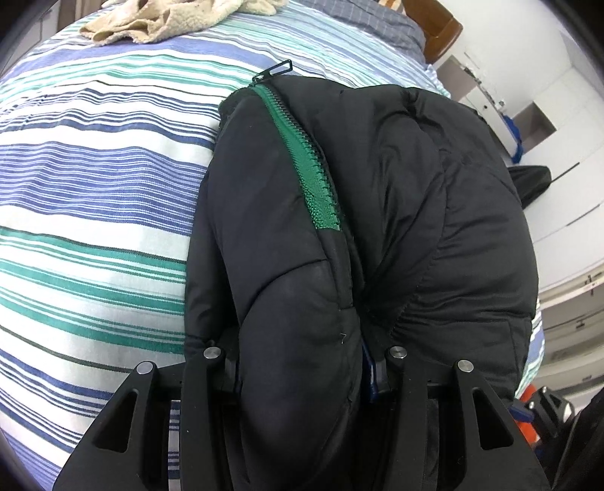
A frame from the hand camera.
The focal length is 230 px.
Q1. i need the depth for the green zipper seen at column 302, row 150
I need it in inches.
A1. about 3.5 inches

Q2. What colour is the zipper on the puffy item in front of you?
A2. The zipper is green.

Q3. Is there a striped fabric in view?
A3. Yes, a fabric with blue, green and white stripes is in view.

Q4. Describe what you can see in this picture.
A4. A puffy black garment with a green zipper is between your gripper's black fingers, above a bed-like surface covered in striped fabric, with a cream cloth at the top and white furnishings off to the right.

